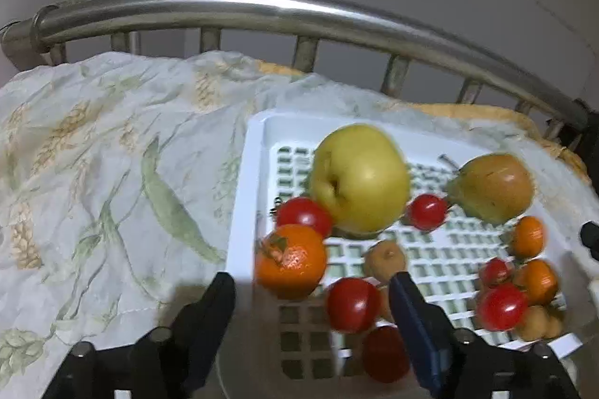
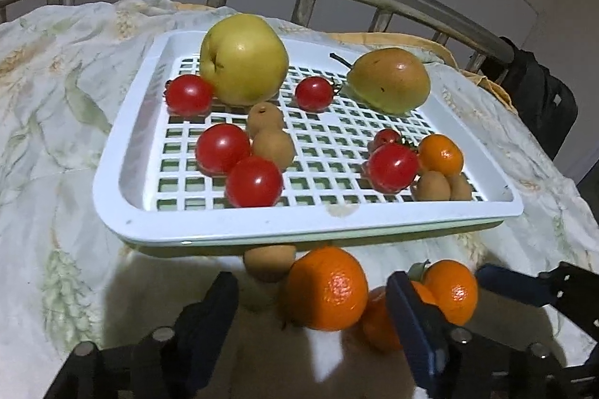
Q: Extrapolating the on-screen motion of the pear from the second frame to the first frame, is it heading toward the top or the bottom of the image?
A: The bottom.
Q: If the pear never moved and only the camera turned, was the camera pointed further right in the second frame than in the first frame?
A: Yes.
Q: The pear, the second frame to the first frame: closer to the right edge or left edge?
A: Right edge.
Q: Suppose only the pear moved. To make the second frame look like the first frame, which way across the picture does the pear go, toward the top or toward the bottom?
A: Toward the bottom.
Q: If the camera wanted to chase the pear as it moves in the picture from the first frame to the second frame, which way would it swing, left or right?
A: Left.
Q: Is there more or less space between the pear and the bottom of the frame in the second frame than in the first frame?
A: More.
